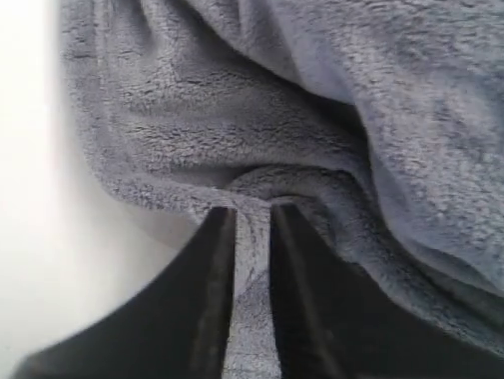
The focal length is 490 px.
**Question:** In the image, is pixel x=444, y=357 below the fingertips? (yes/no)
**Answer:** yes

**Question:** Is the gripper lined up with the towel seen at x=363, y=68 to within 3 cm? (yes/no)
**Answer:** no

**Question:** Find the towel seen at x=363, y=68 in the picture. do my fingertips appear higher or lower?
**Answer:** lower

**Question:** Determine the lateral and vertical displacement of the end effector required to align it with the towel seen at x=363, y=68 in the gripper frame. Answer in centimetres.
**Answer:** right by 3.6 cm and up by 3.4 cm

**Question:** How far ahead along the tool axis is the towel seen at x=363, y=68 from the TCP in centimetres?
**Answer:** 5.7 cm

